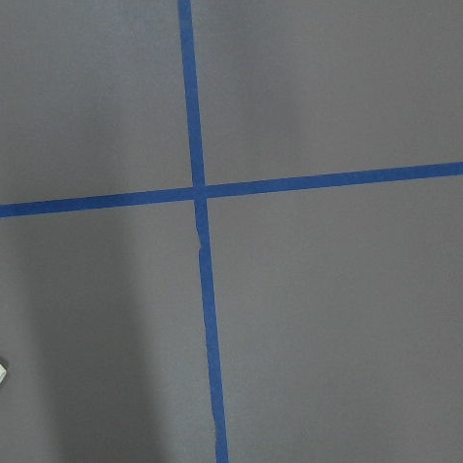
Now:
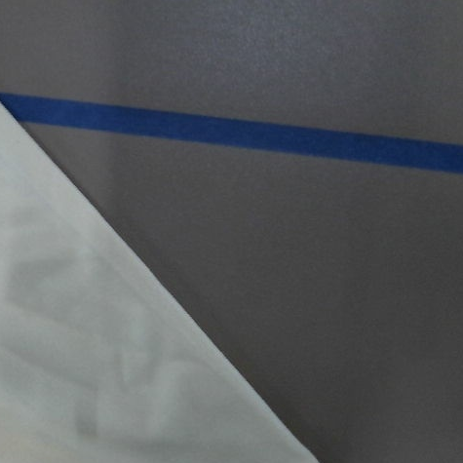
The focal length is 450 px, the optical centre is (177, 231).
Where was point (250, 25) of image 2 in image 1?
out of view
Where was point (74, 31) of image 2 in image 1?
out of view
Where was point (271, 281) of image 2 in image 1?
out of view
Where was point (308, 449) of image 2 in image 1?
out of view
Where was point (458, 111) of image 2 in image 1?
[14, 189]
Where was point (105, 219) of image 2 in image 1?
out of view
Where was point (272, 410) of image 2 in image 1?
out of view
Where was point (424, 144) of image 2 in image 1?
[4, 207]
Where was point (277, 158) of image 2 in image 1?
out of view
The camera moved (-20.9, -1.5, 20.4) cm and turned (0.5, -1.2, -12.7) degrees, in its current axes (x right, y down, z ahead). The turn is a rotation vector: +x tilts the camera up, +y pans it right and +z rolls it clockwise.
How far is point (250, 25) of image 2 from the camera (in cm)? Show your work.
In image 1: out of view, so can't triangulate
Depth ~ 16.1 cm
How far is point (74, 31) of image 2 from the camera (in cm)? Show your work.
In image 1: out of view, so can't triangulate
Depth ~ 16.5 cm
